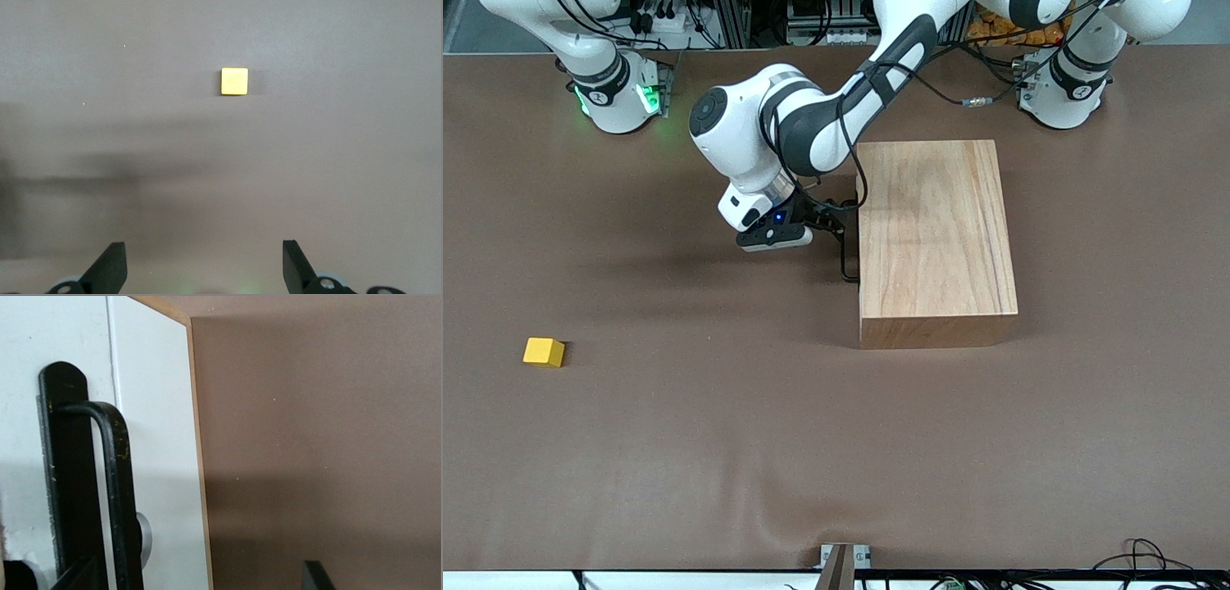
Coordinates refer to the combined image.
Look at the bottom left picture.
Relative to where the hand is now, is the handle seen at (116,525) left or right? In this image, the handle seen at (116,525) sits on the gripper's left.
